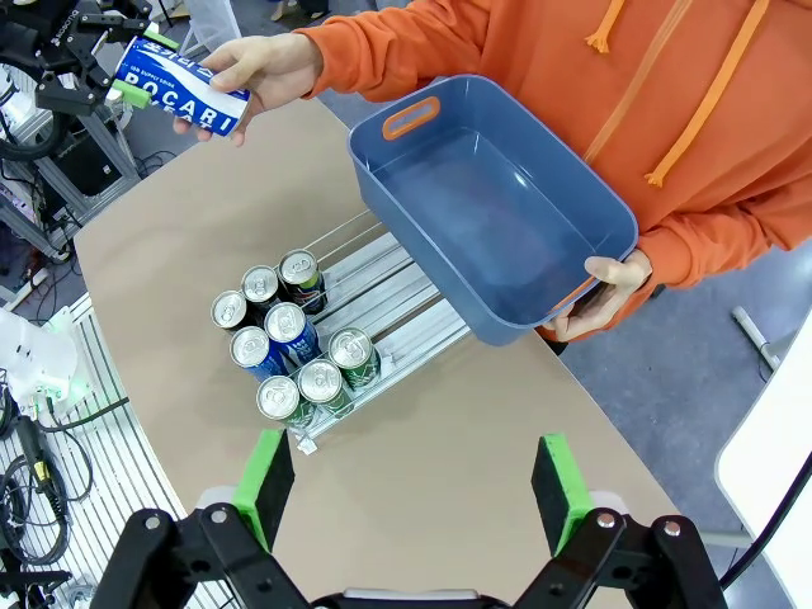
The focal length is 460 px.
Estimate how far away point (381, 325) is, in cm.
68.4
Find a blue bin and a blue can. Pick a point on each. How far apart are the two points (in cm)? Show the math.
Blue bin: pixel (500, 212), depth ≈ 52.0 cm
Blue can: pixel (288, 329), depth ≈ 54.1 cm
Gap across the image ≈ 28.9 cm
Depth gap = 54.1 - 52.0 = 2.1 cm
Straight-line distance = √(gap across the image² + depth gap²) = √(28.9² + 2.1²) = 29.0 cm
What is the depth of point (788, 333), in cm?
157.9
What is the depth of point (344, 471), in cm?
61.6
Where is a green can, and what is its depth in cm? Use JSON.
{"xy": [281, 400], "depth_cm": 51.0}
